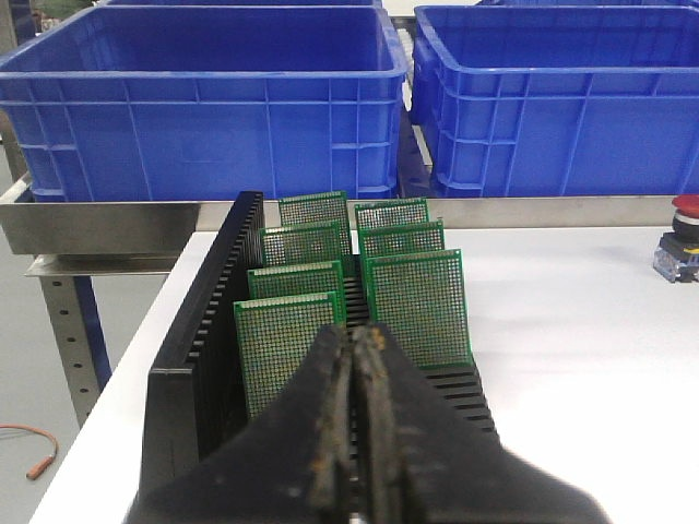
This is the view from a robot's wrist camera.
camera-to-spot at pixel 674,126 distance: 56.2 cm
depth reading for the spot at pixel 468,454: 6.5 cm
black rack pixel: 209,340
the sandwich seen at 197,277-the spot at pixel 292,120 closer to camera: can't see any sandwich
